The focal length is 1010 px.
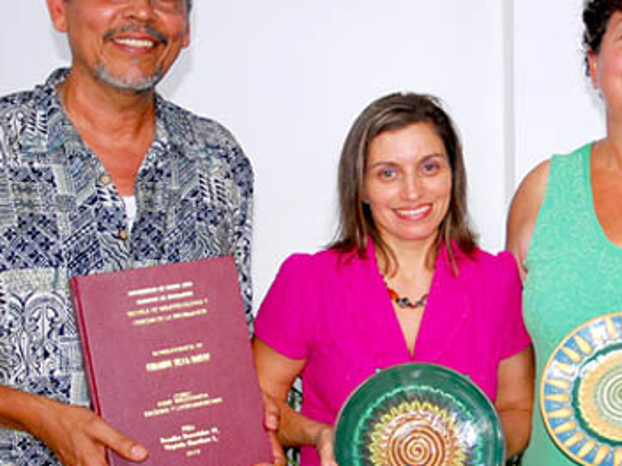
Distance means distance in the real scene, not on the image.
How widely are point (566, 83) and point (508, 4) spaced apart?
0.42 meters

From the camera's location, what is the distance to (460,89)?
3.73m

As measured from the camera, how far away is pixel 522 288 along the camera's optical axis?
217cm

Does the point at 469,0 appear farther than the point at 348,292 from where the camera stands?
Yes

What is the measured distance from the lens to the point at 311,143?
3.78 meters

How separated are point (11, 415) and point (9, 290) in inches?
9.3

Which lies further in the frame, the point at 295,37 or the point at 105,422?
the point at 295,37

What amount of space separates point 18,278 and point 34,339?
0.11m

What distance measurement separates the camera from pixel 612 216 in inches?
81.2

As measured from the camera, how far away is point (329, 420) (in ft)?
7.04

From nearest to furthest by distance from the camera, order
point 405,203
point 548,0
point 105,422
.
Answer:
point 105,422, point 405,203, point 548,0

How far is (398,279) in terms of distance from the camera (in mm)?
2152

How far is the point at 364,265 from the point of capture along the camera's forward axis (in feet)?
7.02

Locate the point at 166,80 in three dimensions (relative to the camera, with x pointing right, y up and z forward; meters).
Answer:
(-0.52, 0.56, 3.79)

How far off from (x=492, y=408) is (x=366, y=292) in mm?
378

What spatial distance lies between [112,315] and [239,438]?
0.32 metres

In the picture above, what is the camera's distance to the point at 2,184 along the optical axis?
1912 millimetres

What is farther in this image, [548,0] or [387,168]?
[548,0]

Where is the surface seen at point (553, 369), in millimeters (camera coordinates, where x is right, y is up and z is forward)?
(462, -261, 1873)

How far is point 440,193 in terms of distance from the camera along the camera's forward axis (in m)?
2.12

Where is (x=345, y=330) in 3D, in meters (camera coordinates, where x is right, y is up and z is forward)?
(0.07, -0.20, 2.09)

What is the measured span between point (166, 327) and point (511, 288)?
776mm

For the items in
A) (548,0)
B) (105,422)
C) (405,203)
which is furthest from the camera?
(548,0)
